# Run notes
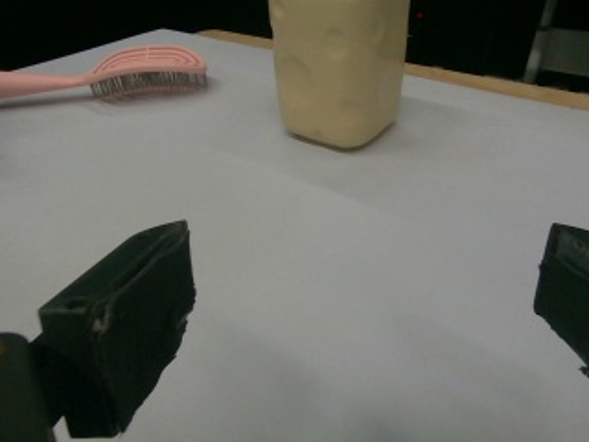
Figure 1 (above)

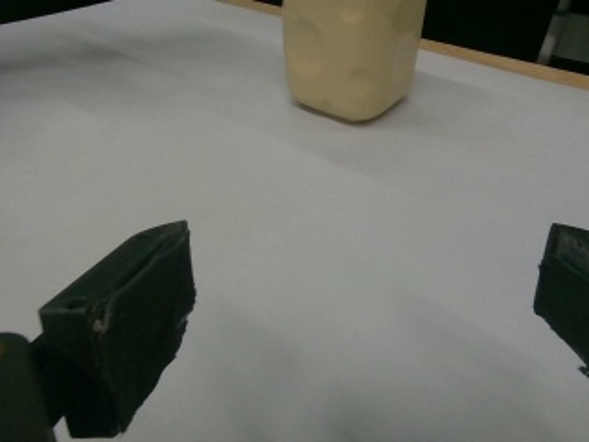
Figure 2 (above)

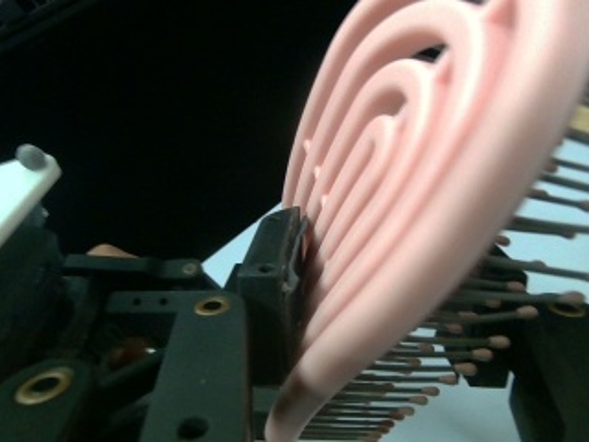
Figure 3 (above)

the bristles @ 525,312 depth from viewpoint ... 6.8 centimetres
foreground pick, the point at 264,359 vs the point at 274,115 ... the point at 264,359
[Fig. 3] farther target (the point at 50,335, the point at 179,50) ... the point at 179,50
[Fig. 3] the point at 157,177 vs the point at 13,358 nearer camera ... the point at 13,358
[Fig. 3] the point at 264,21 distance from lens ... 108.9 centimetres
